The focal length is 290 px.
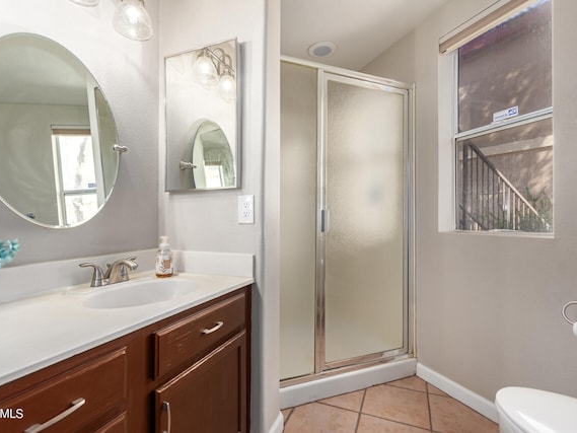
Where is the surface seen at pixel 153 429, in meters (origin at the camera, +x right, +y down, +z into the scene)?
(-0.37, 0.58, 0.78)

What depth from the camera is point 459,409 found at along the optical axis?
178 centimetres

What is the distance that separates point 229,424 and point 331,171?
4.85 ft

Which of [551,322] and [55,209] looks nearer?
[55,209]

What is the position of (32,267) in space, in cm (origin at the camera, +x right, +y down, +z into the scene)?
(-89, 18, 98)

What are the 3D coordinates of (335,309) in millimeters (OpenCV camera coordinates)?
(311, 629, 1980)

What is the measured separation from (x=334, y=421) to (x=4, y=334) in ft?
5.28

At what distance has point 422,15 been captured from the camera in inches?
81.6

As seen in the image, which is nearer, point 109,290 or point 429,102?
point 109,290

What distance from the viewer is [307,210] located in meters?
1.89

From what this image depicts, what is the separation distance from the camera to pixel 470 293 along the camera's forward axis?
1.83 meters

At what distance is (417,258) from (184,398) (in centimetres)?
183

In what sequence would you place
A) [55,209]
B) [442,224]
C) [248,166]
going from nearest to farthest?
[55,209] → [248,166] → [442,224]

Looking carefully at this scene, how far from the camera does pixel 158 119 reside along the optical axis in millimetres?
1534

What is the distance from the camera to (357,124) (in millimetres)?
2065

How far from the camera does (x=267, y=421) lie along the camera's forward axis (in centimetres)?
137

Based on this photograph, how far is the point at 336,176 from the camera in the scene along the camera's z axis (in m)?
1.98

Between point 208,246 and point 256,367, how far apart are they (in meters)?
0.60

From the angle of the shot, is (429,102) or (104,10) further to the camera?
(429,102)

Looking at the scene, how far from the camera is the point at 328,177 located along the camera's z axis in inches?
76.8

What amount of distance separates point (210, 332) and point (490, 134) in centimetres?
195

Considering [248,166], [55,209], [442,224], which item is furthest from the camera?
[442,224]

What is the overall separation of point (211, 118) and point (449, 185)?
1.64 metres
